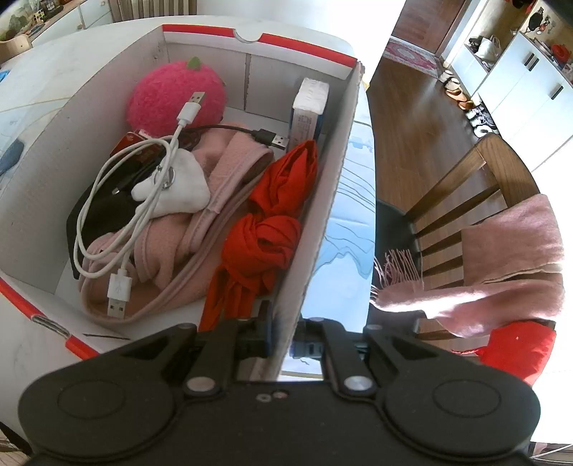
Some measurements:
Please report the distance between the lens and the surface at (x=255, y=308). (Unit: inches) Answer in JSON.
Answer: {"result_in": 7}
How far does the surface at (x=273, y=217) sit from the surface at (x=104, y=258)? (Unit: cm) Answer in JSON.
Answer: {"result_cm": 13}
